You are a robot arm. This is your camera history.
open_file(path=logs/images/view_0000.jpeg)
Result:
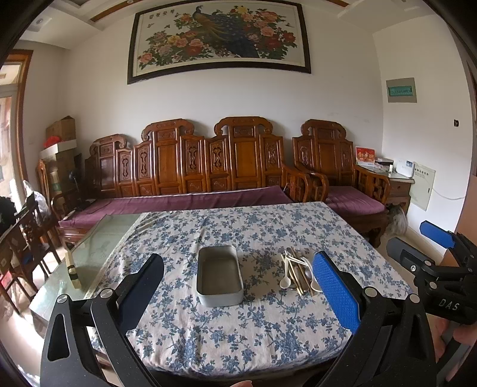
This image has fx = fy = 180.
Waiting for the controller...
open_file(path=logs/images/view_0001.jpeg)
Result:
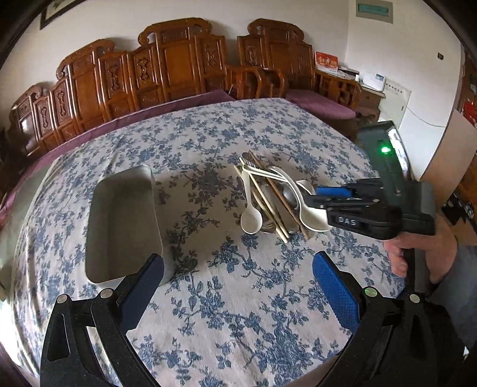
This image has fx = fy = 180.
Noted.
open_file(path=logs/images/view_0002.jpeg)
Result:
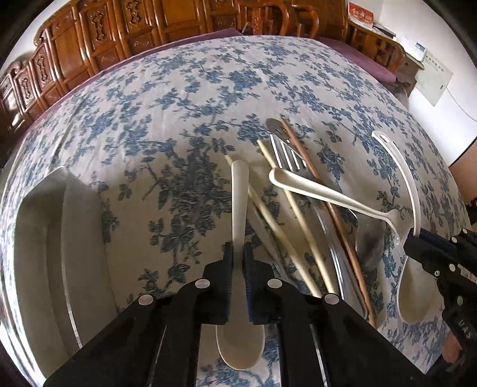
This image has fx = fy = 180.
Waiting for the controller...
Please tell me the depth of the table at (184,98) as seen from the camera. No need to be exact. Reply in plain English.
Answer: 0.2 metres or so.
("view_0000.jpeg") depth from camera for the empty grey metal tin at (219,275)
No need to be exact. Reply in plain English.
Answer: Approximately 0.5 metres.
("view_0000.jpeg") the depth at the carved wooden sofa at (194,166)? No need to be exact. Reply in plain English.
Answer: Estimated at 1.6 metres.
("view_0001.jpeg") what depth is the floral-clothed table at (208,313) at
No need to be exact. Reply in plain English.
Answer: Around 0.2 metres.
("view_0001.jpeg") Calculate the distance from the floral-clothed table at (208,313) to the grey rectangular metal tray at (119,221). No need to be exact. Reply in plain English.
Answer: That's roughly 0.2 metres.
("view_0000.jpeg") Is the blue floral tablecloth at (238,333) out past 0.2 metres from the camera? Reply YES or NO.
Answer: YES
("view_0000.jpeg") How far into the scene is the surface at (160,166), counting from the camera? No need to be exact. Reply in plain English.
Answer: Estimated at 1.5 metres.
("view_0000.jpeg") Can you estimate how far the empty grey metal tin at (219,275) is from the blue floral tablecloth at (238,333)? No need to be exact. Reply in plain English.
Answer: That's roughly 0.2 metres.
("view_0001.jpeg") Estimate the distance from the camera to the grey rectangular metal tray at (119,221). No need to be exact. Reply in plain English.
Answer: 0.3 metres, roughly.
